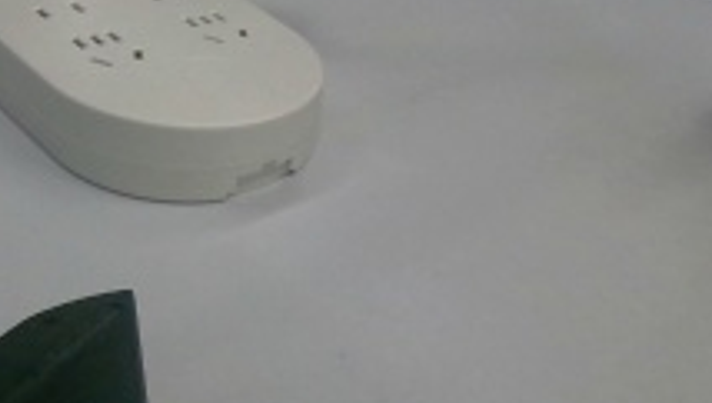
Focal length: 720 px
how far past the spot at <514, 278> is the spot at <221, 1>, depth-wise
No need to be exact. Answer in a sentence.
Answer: Behind the spot at <514, 278>, at a greater camera distance, sits the spot at <221, 1>, by 60 millimetres.
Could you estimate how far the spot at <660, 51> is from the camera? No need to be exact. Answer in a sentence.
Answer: The estimated depth of the spot at <660, 51> from the camera is 449 millimetres.
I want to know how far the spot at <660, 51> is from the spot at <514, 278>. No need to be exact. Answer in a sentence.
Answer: The distance from the spot at <660, 51> to the spot at <514, 278> is 271 millimetres.
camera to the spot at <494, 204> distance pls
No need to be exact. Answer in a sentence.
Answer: The spot at <494, 204> appears at a camera distance of 283 millimetres.
